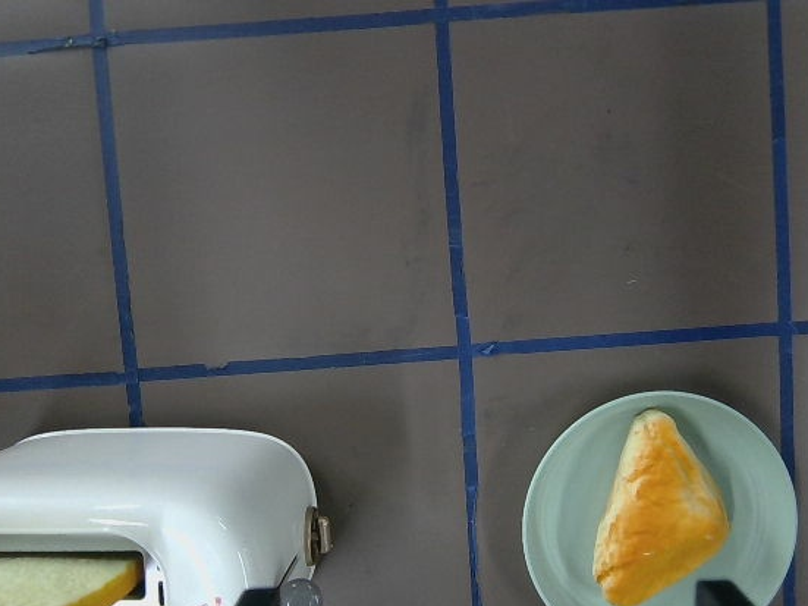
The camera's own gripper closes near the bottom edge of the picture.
gripper tip distance to the toaster: 24cm
